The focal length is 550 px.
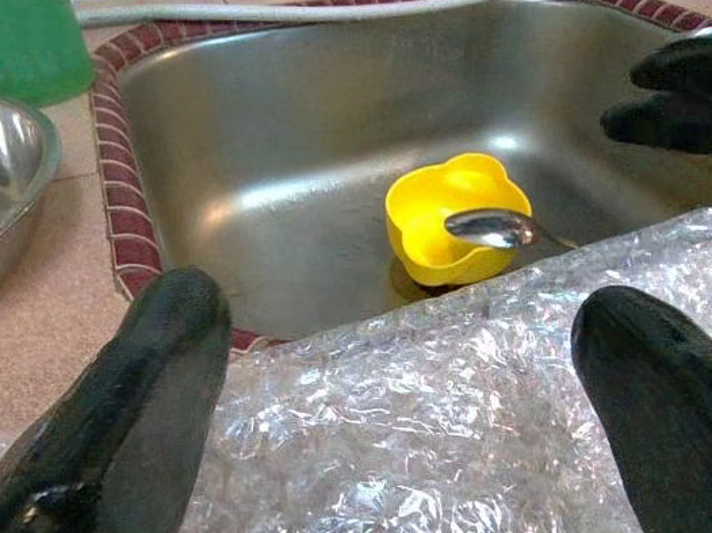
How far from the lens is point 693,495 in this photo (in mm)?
67

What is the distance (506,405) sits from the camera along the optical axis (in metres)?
0.121

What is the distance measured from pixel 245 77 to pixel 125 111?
4.56 inches

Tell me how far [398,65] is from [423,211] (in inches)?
5.26

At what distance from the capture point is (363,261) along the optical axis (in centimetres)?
42.2

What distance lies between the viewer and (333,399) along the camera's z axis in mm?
122

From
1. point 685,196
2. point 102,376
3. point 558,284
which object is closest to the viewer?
point 102,376

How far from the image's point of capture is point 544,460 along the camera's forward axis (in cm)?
11.2

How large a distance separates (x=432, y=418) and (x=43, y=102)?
0.267 meters

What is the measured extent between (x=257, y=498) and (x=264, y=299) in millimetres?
289

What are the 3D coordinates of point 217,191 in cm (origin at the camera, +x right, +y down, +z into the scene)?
(-11.0, -5.9, 43.5)

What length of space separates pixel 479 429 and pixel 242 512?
0.052 meters

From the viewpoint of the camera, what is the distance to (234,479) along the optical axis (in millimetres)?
108

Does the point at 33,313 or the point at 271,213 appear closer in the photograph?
the point at 33,313

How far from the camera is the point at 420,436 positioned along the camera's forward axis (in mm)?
115

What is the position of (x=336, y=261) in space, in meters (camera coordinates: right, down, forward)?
(-0.015, -0.003, 0.421)

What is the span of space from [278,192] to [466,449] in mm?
377

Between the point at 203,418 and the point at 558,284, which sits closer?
the point at 203,418

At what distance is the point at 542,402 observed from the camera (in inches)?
4.78

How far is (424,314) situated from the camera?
0.460 ft

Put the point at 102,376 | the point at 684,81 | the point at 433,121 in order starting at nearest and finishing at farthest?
the point at 102,376 < the point at 684,81 < the point at 433,121

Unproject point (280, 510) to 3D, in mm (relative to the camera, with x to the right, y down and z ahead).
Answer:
(-15, 48, 104)
